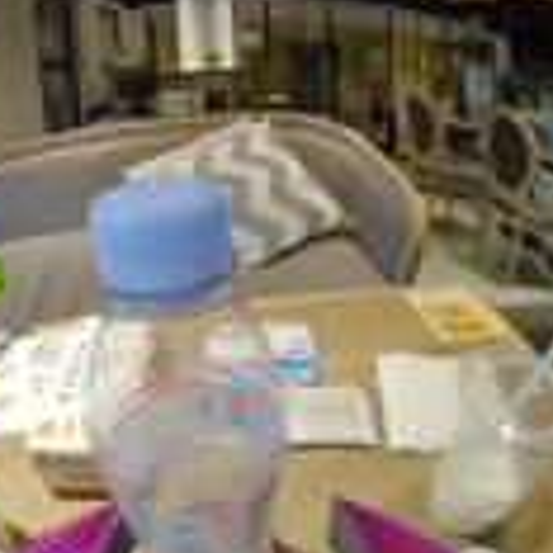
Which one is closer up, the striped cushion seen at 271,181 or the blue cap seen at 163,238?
Comparing the striped cushion seen at 271,181 with the blue cap seen at 163,238, the nearer to the camera is the blue cap.
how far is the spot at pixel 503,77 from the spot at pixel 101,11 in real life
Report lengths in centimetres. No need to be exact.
The straight-line distance between the spot at pixel 101,11 and the spot at pixel 503,77 is 567 cm.
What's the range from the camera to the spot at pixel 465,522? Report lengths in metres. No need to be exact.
Relative to the camera, the spot at pixel 465,522 sits at a depth of 0.21 m.
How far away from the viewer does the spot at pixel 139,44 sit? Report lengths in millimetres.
In this image, the depth of the spot at pixel 139,44 is roughly 5186 mm.
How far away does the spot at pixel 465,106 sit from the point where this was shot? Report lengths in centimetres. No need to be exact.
Seen from the camera, the spot at pixel 465,106 lies at a depth of 586 cm.
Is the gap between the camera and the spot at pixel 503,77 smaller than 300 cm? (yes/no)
No.
